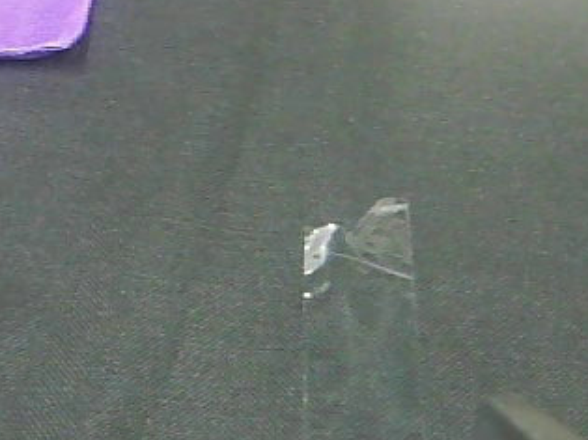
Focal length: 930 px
Looking through the camera, pixel x=126, y=30 is about 448 mm away.
The distance between the lens and pixel x=348, y=418 is 350 mm.
Measured from the camera, pixel x=77, y=424 is 338 mm away.
Relative to the camera, pixel x=420, y=4 sits at a depth of 474 mm.
Along the camera's viewing axis, pixel x=320, y=435 is 346 mm out.
